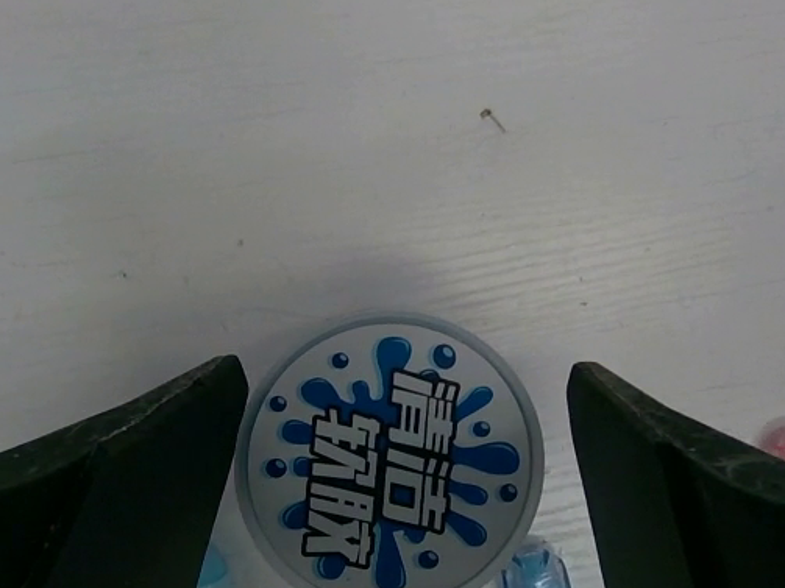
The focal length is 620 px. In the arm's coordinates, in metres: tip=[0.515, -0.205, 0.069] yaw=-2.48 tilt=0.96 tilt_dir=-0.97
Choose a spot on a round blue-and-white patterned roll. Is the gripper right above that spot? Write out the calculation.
Round blue-and-white patterned roll: pixel (387, 464)
Where the gripper would land: (403, 374)
Gap right in the picture ≈ -0.004 m
Gap up in the picture ≈ -0.017 m
Picture right, in the arm's axes = (cos(yaw), sin(yaw)) = (cos(-2.48), sin(-2.48)) = (-0.789, -0.614)
Picture up, in the arm's axes = (-sin(yaw), cos(yaw)) = (0.614, -0.789)
Move = gap right * picture right + gap up * picture up = -0.004 * (-0.789, -0.614) + (-0.017) * (0.614, -0.789) = (-0.007, 0.016) m
Target = tip + move = (0.515, -0.205) + (-0.007, 0.016) = (0.508, -0.189) m
Length of the move = sqrt((-0.007)^2 + 0.016^2) = 0.017 m
Lined up (within 0.02 m)? 0.017 < 0.02, so yes
